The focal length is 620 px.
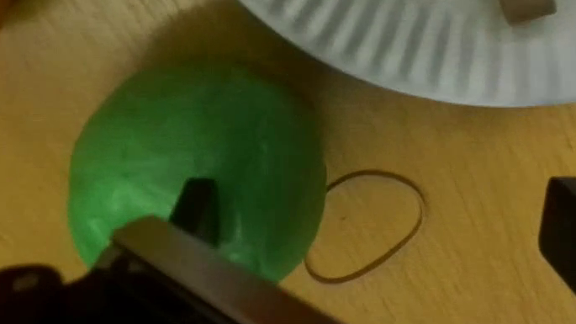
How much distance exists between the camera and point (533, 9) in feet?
0.567

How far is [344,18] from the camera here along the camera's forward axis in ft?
0.611

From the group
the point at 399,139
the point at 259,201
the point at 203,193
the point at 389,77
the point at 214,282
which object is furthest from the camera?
the point at 399,139

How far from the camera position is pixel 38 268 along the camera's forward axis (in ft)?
0.337

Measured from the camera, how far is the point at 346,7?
0.186 meters

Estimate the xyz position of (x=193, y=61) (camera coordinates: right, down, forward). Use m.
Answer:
(-0.029, -0.032, 0.190)

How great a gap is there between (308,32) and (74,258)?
14.3 cm

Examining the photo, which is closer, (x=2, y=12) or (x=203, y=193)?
(x=203, y=193)

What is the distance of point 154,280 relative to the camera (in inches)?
4.18

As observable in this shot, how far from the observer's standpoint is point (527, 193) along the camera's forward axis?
227 mm

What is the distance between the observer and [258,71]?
208mm

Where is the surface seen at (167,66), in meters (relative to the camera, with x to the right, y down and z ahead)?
(-0.037, -0.030, 0.188)

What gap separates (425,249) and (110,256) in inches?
6.05

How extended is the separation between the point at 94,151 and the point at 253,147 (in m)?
0.044

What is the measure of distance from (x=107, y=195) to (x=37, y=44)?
0.251 ft

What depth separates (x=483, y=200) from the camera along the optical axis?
9.07 inches

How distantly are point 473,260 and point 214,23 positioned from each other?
135mm

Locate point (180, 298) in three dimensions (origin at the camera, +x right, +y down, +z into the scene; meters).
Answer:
(-0.017, 0.022, 0.100)

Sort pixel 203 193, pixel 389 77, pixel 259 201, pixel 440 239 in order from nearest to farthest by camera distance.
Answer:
pixel 203 193
pixel 259 201
pixel 389 77
pixel 440 239

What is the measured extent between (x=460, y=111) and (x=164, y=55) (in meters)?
0.103

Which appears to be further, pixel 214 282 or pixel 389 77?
pixel 389 77

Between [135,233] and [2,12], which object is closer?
[135,233]

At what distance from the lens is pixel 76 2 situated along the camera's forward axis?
0.199 meters
